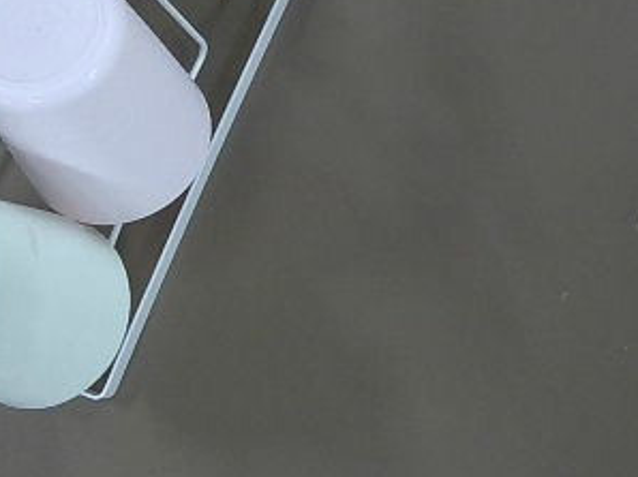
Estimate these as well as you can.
Operator: Find the depth of the point at (11,212).
Robot: 0.340 m
Operator: Does the point at (587,262) sit beyond the 0.7 m mark from the camera?
Robot: No
Operator: Which one is more distant from the lens: the point at (283,471) or the point at (78,287)?
Robot: The point at (283,471)
Operator: Calculate the distance from the point at (283,471) to the point at (11,212).
Robot: 0.184 m
Operator: How far is the point at (204,291) from me, looking through this camera?
Robot: 0.472 m
Operator: Work out how far the point at (99,460) is from the camera's viewpoint.
Robot: 0.467 m
Operator: What is the direct line distance between the point at (405,358) and the point at (78,287)?
Robot: 0.163 m
Operator: Under 0.9 m from the camera, the point at (405,358)?
Robot: Yes
